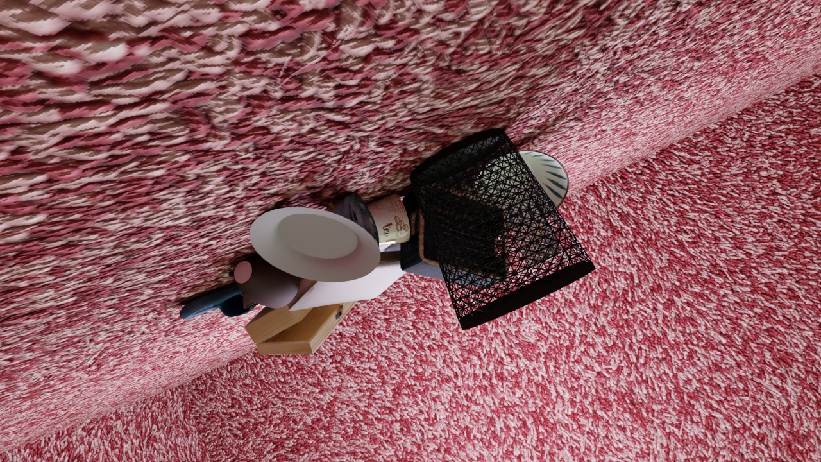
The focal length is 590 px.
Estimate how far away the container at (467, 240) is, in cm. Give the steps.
Opposite edges: (400, 257), (505, 257)
Physical size: about 18.5 cm
Apparent size = 505 - 400 = 105 px
Depth = focal length * physical size / apparent size = 590 * 18.5 / 105 = 104.0 cm
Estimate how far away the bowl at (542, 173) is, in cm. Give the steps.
Opposite edges: (474, 182), (568, 180)
Physical size: about 17.5 cm
Apparent size = sqrt((568 - 474)^2 + (182 - 180)^2) = 94 px
Depth = focal length * physical size / apparent size = 590 * 17.5 / 94 = 109.8 cm
